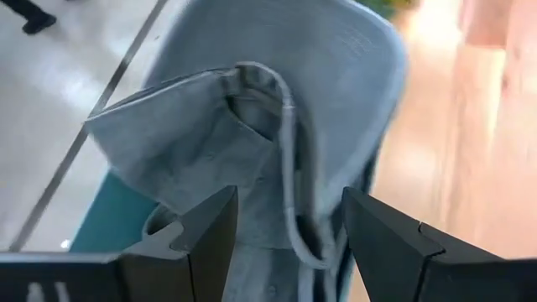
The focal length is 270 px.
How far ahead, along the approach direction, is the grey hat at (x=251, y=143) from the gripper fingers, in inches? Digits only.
5.0
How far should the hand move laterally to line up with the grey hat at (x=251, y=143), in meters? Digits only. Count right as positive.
-0.027
